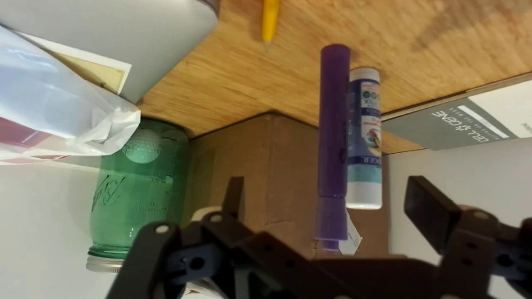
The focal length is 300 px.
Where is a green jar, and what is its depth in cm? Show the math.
Location: (141, 199)
Edge pixels: (95, 190), (183, 203)
Span in the image = √((183 − 95)² + (203 − 190)²) = 89 px
Physical span ≈ 9.7 cm
Distance from the camera = focal length × physical span ÷ span in the image = 300 × 9.7 ÷ 89 = 32.7 cm
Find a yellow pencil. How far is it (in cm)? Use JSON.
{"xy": [270, 19], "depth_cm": 15.4}
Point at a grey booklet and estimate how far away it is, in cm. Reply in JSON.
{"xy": [456, 124], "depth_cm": 27.6}
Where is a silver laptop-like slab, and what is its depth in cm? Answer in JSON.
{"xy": [166, 37], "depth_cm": 16.2}
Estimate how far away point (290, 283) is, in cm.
7.6
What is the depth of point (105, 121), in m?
0.227
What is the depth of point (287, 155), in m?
0.293
